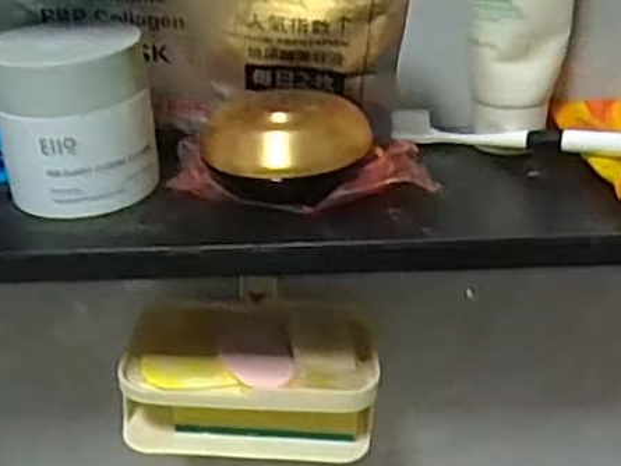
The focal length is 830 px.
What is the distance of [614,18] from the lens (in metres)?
0.431

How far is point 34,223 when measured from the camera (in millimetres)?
382

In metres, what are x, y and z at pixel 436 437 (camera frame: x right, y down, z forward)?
(0.086, 0.139, 0.569)

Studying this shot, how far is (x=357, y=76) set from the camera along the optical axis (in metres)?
0.422

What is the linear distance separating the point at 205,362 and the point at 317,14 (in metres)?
0.188

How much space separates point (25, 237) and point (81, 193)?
36mm

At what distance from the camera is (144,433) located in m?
0.446

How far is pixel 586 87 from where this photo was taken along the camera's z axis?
444 millimetres

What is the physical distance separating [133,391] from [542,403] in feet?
0.905

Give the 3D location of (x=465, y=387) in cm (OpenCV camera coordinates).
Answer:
(10.2, 10.2, 55.1)

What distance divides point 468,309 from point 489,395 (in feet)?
0.212

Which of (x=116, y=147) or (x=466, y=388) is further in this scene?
(x=466, y=388)

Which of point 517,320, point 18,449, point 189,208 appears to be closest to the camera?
point 189,208

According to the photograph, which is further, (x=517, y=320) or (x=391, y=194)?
(x=517, y=320)

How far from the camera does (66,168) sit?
36.6 cm

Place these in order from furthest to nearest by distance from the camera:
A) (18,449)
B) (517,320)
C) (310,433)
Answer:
(18,449) > (517,320) > (310,433)

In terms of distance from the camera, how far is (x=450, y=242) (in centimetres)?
37.4

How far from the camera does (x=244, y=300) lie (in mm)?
490

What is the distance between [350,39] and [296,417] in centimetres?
19.9

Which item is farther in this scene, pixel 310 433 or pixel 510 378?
pixel 510 378

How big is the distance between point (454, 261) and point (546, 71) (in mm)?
107

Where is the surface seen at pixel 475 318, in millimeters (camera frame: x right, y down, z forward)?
(105, 55, 534)

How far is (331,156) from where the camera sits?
0.370 meters
